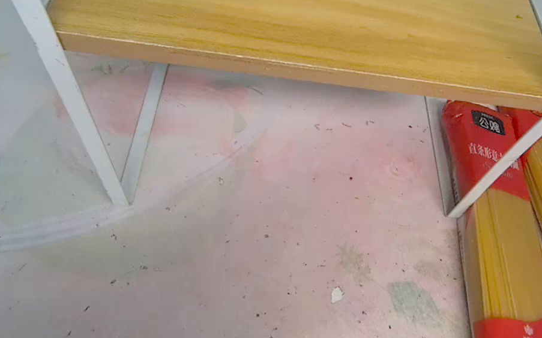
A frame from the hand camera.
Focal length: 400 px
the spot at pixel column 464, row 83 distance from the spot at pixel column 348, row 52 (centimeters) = 7.0
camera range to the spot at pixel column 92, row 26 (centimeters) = 22.4
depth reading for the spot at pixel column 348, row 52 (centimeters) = 22.6
